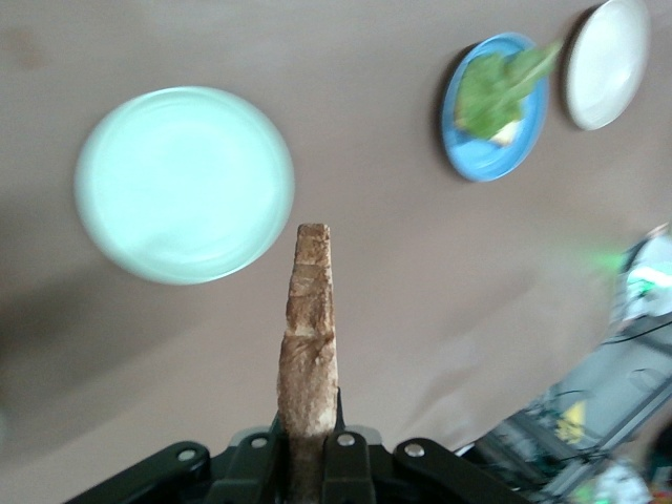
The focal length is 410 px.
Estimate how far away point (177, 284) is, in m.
0.460
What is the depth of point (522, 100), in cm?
59.1
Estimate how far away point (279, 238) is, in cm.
50.5
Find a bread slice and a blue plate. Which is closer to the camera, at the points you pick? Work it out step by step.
Bread slice: pixel (309, 348), depth: about 13.8 cm
Blue plate: pixel (494, 147), depth: about 62.4 cm
Compare the depths: 13.8 < 62.4
Answer: bread slice
